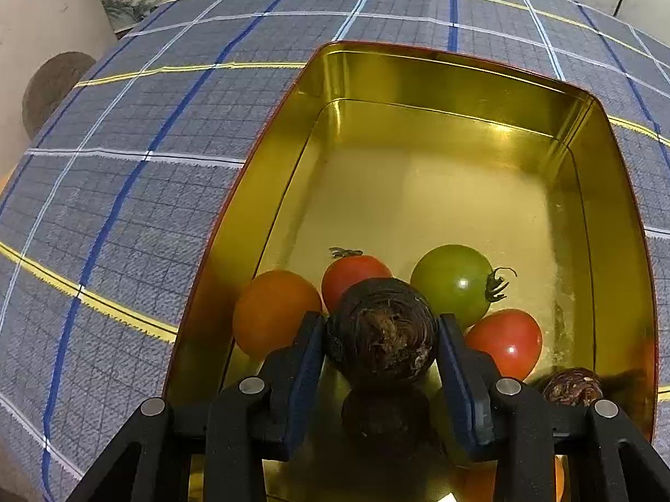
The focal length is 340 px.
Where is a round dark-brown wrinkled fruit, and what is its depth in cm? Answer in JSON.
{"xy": [381, 328], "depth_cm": 10.1}
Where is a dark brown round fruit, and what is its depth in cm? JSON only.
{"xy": [384, 423], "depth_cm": 10.3}
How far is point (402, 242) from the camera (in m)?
0.168
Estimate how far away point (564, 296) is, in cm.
15.5
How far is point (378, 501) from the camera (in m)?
0.109
